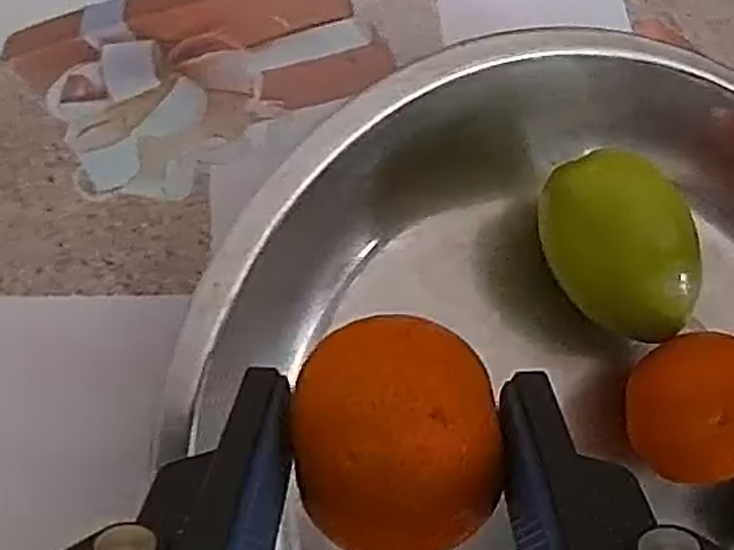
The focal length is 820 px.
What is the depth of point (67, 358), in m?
0.17
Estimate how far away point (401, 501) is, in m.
0.10
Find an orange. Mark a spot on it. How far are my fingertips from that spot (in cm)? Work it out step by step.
Where the fingertips would meet: pixel (384, 388), depth ≈ 13.1 cm
Orange: pixel (397, 444), depth ≈ 10.2 cm
Ahead = object depth − fingertip depth = 10.2 − 13.1 = -2.9 cm
Right of the fingertips ≈ 0.2 cm
Down from the fingertips ≈ 0.0 cm
Total distance = √(ahead² + right² + down²) = √((-2.9)² + 0.2² + 0.0²) = 2.9 cm
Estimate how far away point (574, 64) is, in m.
0.20
